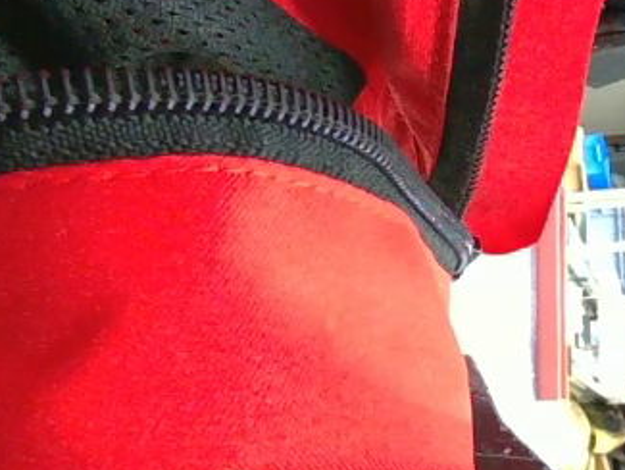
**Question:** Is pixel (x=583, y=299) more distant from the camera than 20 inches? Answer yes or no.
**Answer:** yes

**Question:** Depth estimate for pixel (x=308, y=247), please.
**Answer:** around 3.4 inches

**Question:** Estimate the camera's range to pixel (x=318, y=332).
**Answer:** around 3.3 inches

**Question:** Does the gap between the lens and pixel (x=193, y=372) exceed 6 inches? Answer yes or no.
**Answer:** no

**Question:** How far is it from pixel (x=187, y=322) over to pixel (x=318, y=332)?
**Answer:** around 0.5 inches

